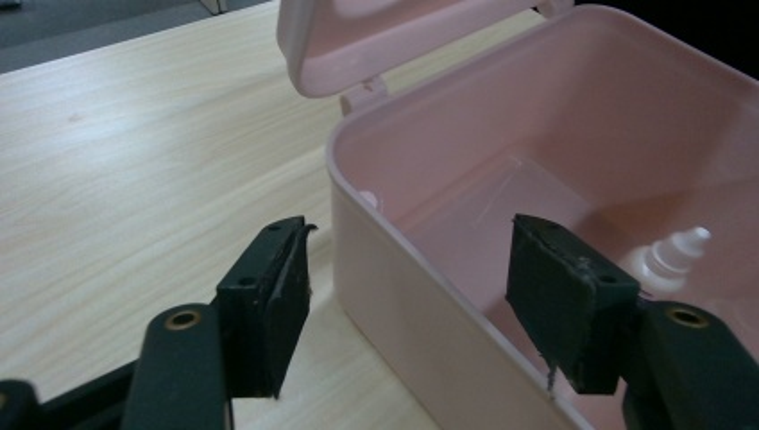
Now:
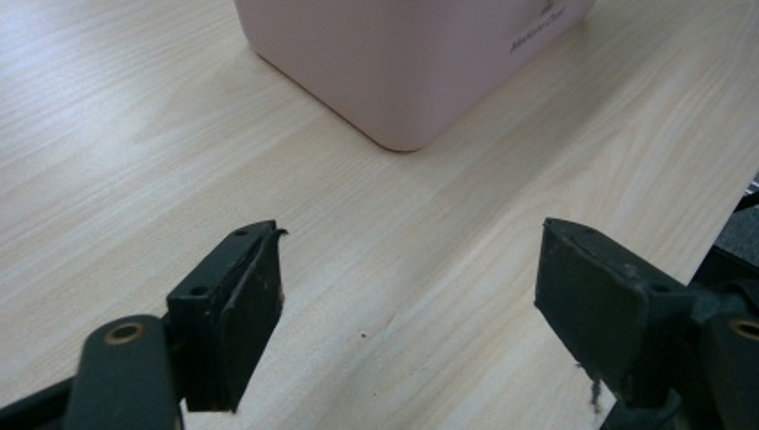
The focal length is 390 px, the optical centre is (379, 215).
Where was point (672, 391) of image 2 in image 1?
on the gripper
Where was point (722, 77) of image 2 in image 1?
out of view
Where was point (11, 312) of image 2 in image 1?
out of view
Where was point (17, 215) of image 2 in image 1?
out of view
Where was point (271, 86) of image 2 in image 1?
[360, 357]
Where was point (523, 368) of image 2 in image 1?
out of view
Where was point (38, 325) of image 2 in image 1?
out of view
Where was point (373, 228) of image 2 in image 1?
out of view
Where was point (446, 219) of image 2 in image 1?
out of view
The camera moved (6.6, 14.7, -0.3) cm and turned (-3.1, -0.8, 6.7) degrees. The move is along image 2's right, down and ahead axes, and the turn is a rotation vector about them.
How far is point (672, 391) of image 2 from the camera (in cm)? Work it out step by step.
In image 1: it moves with the camera, so can't triangulate
Depth ≈ 6.7 cm
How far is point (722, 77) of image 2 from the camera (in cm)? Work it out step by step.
In image 1: out of view, so can't triangulate
Depth ≈ 25.0 cm
